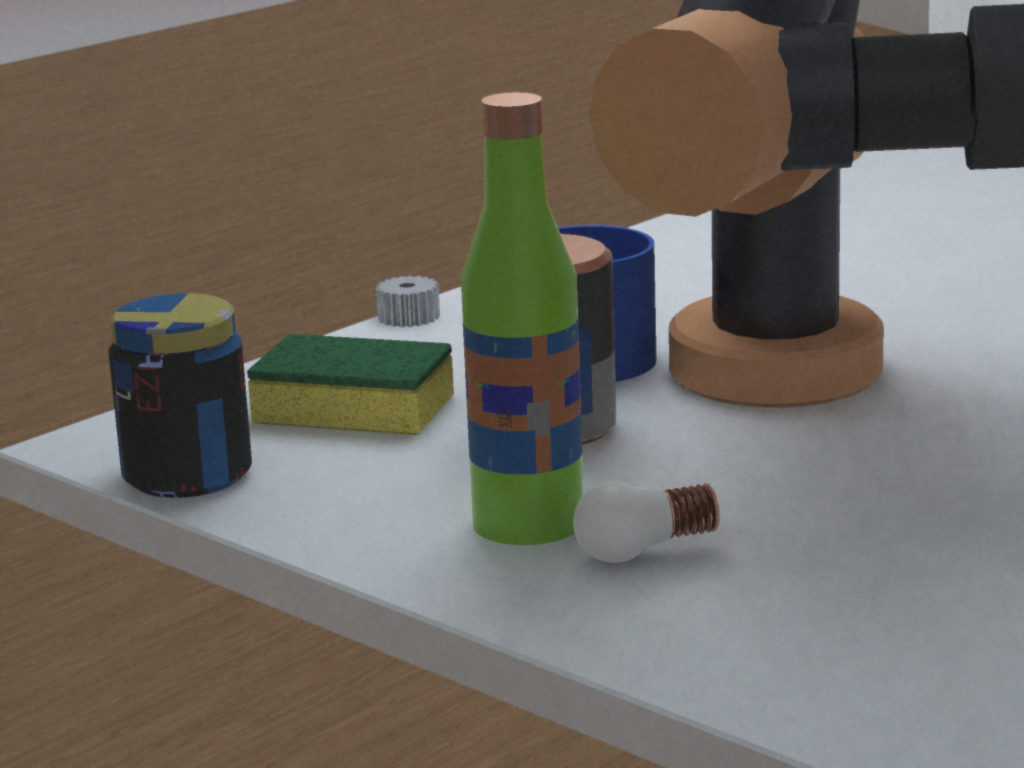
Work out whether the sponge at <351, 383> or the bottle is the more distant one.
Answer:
The sponge
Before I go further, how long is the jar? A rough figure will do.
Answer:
0.1 metres
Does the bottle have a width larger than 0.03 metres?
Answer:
Yes
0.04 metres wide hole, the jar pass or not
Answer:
No
